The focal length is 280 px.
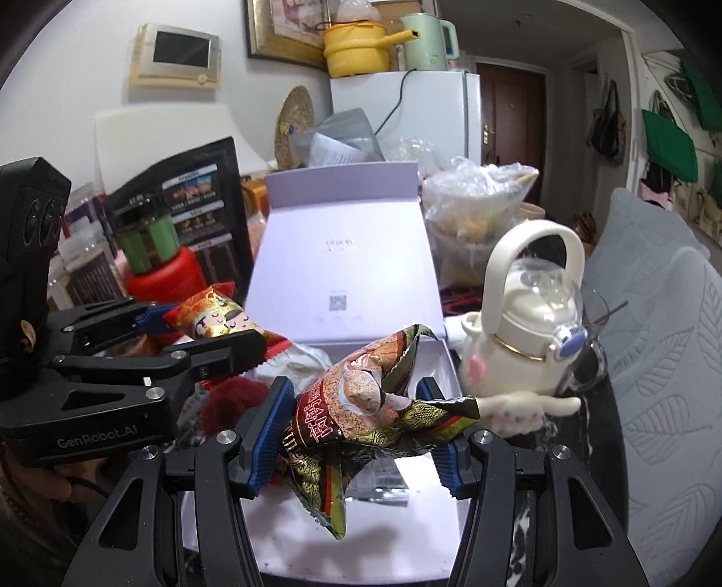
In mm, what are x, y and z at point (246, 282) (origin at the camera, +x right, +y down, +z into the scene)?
(-165, -38, 397)

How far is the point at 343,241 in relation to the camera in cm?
34.4

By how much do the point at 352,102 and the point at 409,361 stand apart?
3.182 feet

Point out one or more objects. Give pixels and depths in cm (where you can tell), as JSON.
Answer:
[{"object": "white cartoon kettle-shaped bottle", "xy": [528, 334], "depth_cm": 15.7}, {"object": "grey sofa", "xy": [667, 361]}, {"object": "box", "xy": [342, 275], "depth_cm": 31.8}]

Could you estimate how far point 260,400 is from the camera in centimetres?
21.4

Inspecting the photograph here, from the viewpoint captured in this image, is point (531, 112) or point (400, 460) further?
point (531, 112)

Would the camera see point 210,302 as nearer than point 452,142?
Yes

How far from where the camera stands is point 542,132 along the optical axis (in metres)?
2.38

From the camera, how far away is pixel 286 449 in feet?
0.28

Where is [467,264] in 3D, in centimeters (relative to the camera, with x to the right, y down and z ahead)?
(17.1, -6.7, 39.6)

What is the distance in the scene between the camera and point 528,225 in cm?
15.1

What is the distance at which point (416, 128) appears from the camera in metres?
0.75

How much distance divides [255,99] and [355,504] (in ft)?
2.82

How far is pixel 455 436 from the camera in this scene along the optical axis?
77 millimetres

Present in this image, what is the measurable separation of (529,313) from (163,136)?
0.62 meters

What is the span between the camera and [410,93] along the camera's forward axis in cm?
68.3

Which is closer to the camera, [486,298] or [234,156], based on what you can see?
[486,298]

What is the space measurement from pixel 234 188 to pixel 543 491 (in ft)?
1.35
